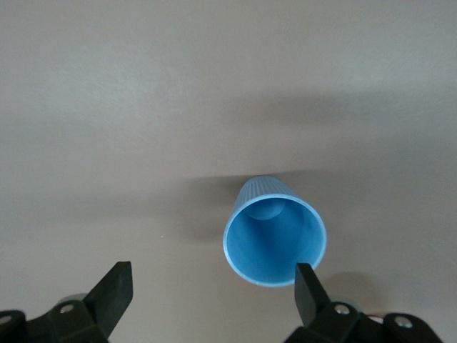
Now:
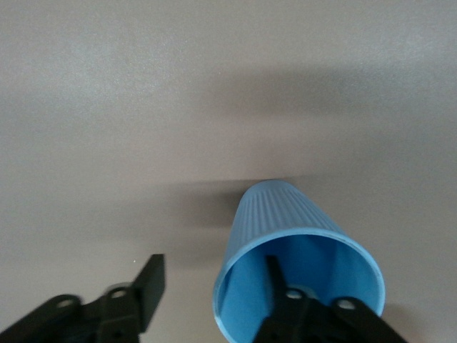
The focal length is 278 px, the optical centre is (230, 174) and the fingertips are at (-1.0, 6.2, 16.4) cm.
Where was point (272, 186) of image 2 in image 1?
[262, 178]
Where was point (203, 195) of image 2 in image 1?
[213, 187]
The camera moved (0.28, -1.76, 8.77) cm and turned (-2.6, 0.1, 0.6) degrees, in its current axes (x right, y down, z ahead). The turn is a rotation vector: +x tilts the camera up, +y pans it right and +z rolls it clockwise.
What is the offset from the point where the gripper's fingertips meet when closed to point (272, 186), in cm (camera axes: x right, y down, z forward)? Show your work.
Same point in image 1: (262, 178)
Lens distortion: small
With the camera's turn undone = (262, 178) rotated by (2.6, -0.1, -0.6) degrees = (261, 165)
Parallax in y = 165 - 186 = -21 px
Pixels from centre = 165 - 174 = -9 px
Depth = (focal length * move down - pixels from centre * move ahead) / parallax = (278 * (-1.76) - (-9) * 8.77) / (-21) = (-489.28 - (-78.93)) / (-21) = -410.35 / (-21) = 19.5 cm
Right of the camera = (x - centre x) * depth / focal length = (272 - 230) * 19.5 / 278 = 2.9 cm
Down from the camera = (y - centre y) * depth / focal length = (186 - 174) * 19.5 / 278 = 0.8 cm
From the fingertips = (right, down, depth) - fingertips = (2.9, 0.8, 19.5) - (-1.0, 6.2, 16.4) = (3.9, -5.4, 3.1) cm
Would the fingertips close on that exact spot? no
